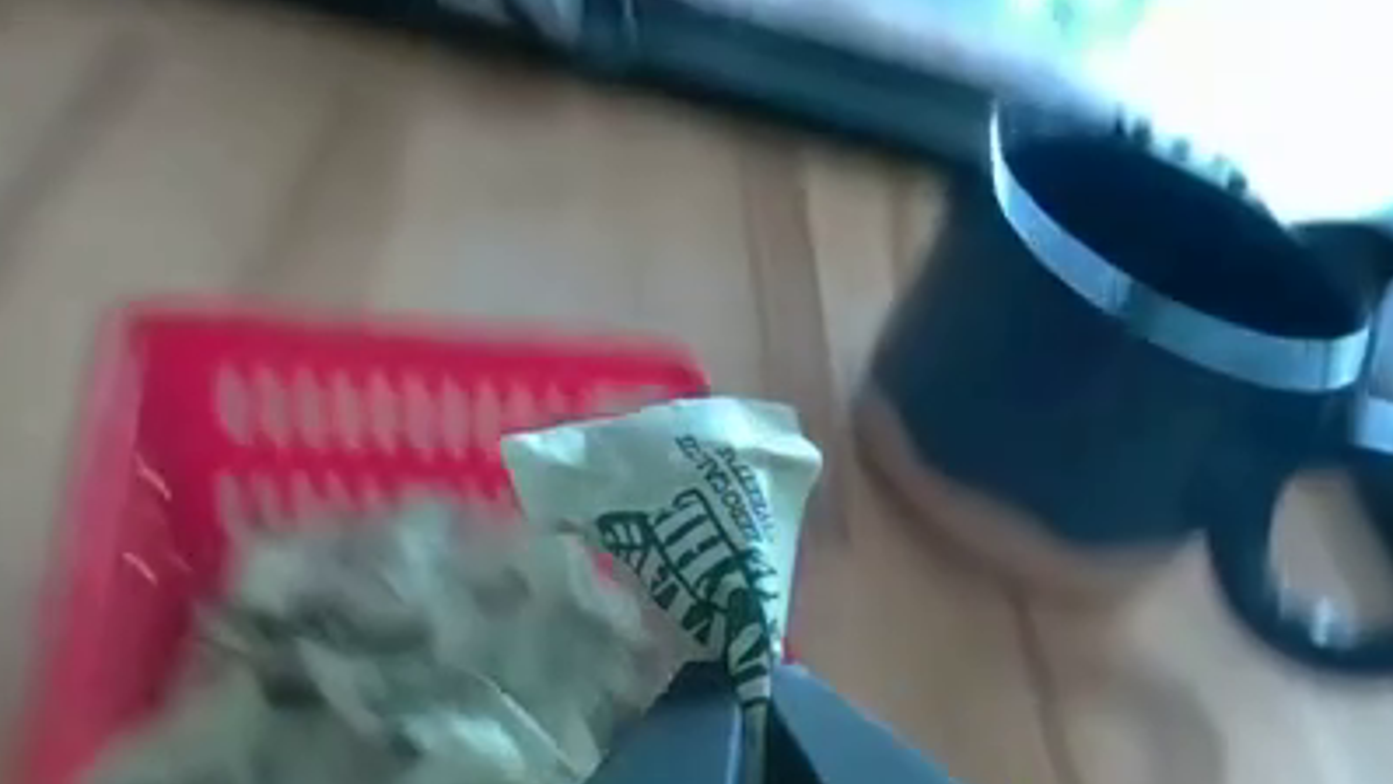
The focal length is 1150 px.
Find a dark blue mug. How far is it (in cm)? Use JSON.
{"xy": [1125, 351], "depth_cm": 24.7}
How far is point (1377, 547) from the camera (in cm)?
35.7
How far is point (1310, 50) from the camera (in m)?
3.391
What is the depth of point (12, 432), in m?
0.249
